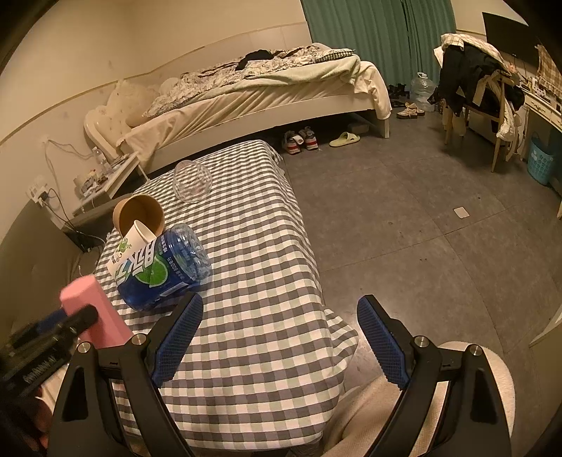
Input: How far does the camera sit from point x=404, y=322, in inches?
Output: The camera is 23.2 inches from point x=404, y=322.
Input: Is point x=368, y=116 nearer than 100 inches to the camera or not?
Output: Yes
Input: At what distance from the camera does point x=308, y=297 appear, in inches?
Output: Close to 8.0 inches.
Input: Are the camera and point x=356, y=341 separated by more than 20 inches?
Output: No
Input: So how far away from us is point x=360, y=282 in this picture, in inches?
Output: Depth: 28.9 inches.
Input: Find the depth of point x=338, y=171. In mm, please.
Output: It's 1213 millimetres away.
